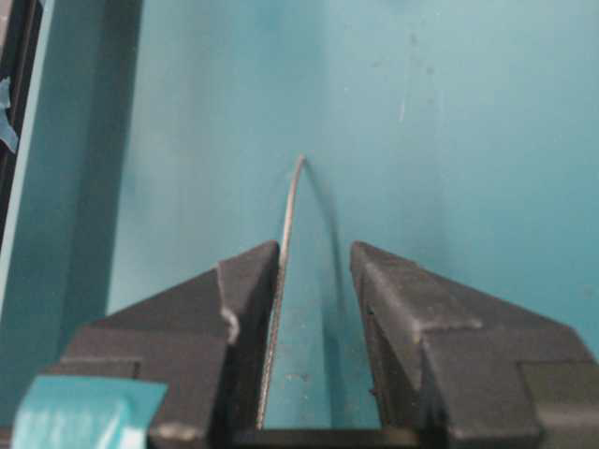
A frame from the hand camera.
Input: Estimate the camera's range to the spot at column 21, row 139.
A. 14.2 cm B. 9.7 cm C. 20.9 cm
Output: C
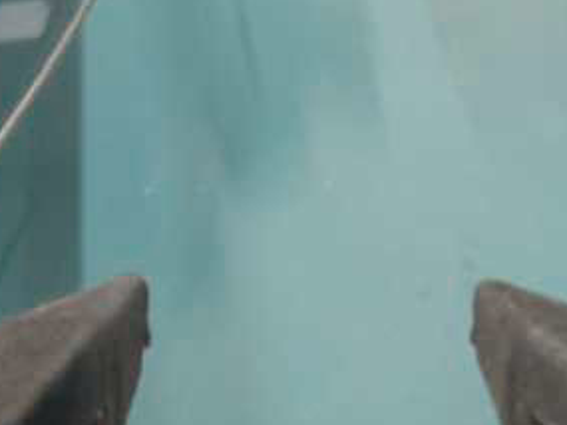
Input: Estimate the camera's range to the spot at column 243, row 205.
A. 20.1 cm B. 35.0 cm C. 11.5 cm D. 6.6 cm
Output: B
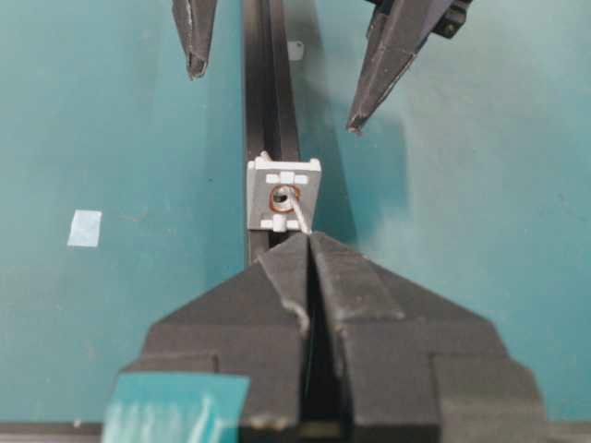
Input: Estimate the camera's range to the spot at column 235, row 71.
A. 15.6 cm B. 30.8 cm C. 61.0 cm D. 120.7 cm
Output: B
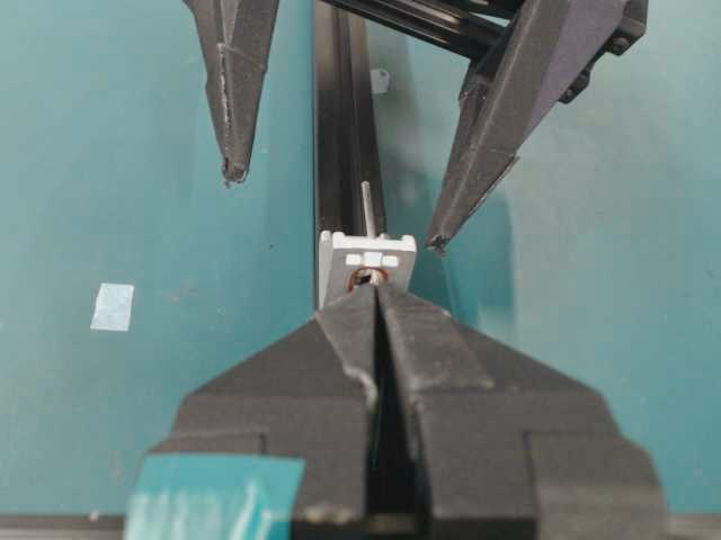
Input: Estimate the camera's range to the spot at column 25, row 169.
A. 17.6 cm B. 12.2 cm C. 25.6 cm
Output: C
